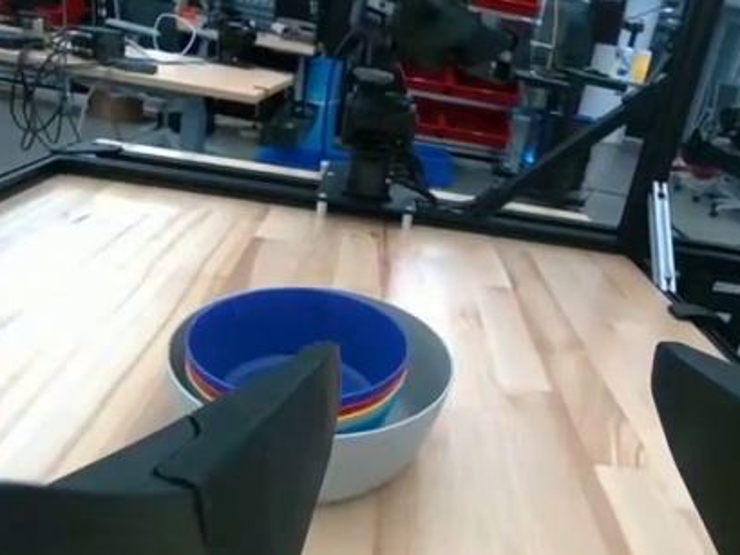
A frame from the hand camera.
Depth of the dark blue bowl at (272, 324) from the viewer? Answer: The camera is 38.8 cm from the dark blue bowl at (272, 324).
Depth of the spot at (0, 140) from the viewer? Answer: The camera is 339.2 cm from the spot at (0, 140).
Depth of the grey outer bowl at (398, 427) from the viewer? Answer: The camera is 29.1 cm from the grey outer bowl at (398, 427).
